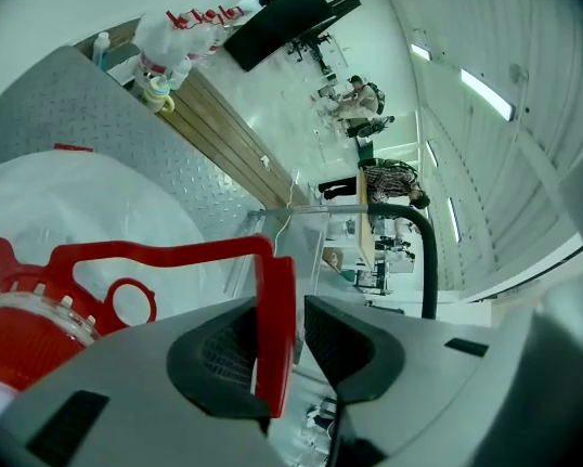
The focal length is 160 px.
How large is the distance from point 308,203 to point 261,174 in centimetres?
86.3

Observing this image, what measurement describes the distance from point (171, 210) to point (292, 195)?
1.346 metres

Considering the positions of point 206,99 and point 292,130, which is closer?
point 206,99

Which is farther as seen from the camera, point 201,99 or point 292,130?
point 292,130

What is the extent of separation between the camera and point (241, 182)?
105.2 centimetres

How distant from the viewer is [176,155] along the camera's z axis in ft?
1.405

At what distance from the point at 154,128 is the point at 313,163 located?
227.9 cm

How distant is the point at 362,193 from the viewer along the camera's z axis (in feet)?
5.542

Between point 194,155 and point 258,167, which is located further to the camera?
point 258,167

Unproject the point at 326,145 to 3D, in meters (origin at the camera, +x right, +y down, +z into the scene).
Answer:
(0.708, -1.713, 2.916)

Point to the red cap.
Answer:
(15,346)

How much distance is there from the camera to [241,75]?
118.0 centimetres

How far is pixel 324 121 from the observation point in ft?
9.741

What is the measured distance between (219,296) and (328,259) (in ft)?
6.013

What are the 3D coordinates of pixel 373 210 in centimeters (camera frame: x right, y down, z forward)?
(24.9, -6.6, 46.8)

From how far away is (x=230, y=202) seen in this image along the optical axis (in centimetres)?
62.1

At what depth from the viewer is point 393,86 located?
133.40 inches

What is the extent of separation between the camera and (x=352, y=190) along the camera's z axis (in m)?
2.151
